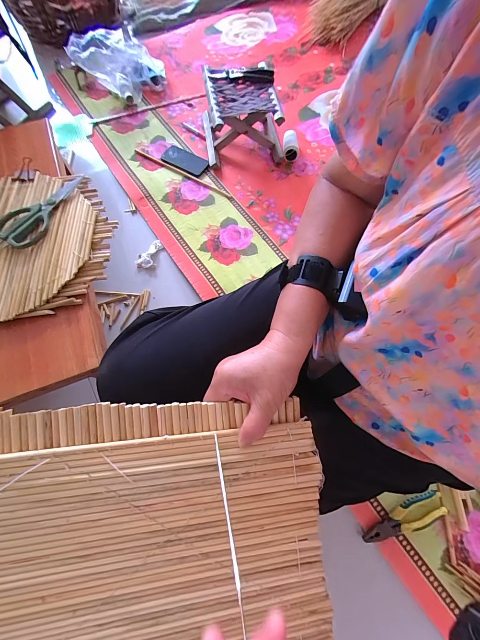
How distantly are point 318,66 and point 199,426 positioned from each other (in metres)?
1.48

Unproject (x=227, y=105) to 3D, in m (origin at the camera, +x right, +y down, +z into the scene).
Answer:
(-0.036, -0.631, 0.800)

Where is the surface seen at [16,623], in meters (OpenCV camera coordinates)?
(-0.196, 0.266, 0.239)

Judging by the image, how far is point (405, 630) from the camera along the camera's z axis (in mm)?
551

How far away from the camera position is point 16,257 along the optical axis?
52.2cm

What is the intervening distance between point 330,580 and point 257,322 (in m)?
0.69

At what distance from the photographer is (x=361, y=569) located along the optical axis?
25.30 inches

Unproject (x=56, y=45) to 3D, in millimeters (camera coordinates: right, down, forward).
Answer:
(-734, -1101, 1092)

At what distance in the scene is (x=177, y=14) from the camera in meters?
1.13

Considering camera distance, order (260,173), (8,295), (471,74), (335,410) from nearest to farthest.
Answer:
(471,74) → (335,410) → (8,295) → (260,173)

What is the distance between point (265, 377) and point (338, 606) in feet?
2.25

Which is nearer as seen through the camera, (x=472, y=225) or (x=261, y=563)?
(x=472, y=225)

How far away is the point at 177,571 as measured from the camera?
0.26 metres

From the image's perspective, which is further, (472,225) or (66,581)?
(66,581)

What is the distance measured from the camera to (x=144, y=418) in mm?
263

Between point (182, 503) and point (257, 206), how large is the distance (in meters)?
0.82

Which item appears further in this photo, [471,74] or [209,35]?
[209,35]

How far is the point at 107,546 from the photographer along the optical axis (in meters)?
0.25

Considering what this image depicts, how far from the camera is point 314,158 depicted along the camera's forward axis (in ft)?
3.14

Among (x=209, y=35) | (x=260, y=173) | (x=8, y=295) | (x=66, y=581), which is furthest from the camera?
(x=209, y=35)

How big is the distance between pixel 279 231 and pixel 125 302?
0.51 meters

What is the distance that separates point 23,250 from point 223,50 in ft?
3.92

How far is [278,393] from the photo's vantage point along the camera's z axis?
0.25 metres
